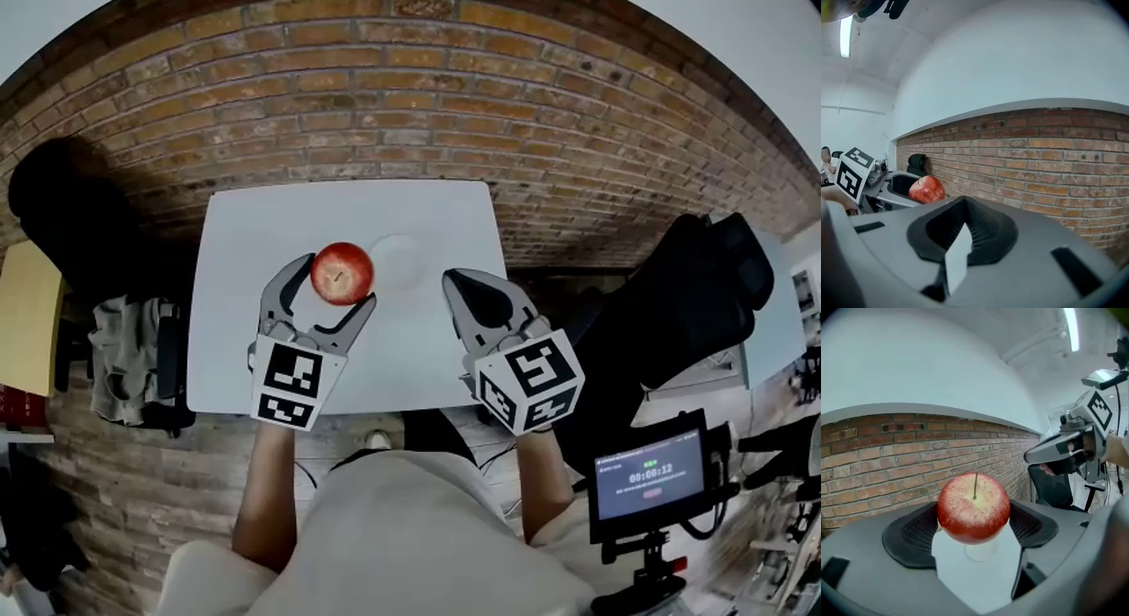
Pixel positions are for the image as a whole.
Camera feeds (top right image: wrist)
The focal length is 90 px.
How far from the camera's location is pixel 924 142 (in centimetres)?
98.5

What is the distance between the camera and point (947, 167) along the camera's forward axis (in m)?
0.765

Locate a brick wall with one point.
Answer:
(1067, 151)

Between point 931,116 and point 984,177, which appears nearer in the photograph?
point 984,177

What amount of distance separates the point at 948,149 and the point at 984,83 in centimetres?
56.2

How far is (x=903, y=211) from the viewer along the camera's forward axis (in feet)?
0.172

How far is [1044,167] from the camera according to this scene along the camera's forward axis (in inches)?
15.66

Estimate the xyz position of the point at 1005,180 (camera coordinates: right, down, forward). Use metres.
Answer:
(0.181, 0.152, 0.507)

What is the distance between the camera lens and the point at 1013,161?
48.5 cm

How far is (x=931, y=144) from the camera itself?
0.899 metres

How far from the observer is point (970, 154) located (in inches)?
25.14

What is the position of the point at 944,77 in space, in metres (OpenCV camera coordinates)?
(-0.245, -0.627, 0.586)

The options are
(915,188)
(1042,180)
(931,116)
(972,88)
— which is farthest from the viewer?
(931,116)

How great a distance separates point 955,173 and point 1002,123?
0.519 m

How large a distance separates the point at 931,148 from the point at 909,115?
58.3 centimetres

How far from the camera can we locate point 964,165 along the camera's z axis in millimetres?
666

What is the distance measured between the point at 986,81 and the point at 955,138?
0.459 meters

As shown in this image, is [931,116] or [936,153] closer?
[931,116]
